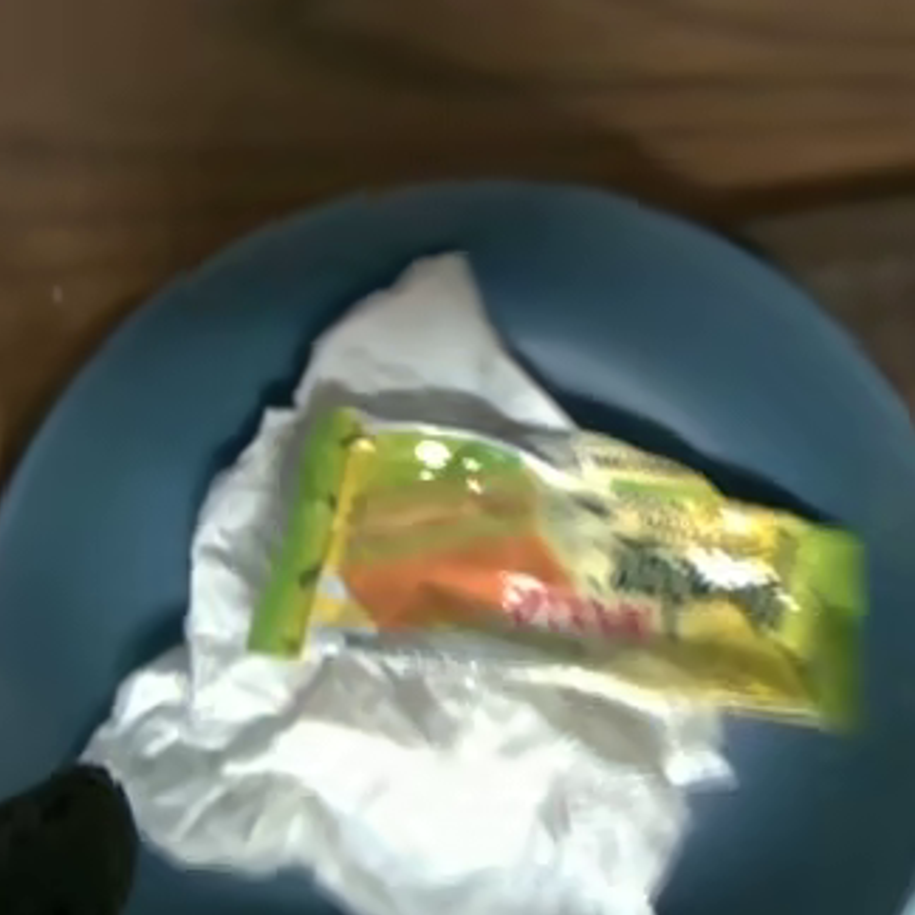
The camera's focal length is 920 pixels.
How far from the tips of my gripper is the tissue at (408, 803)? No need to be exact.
116 millimeters
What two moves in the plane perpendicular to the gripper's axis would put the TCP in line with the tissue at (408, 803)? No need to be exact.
left: 32 millimeters, down: 78 millimeters
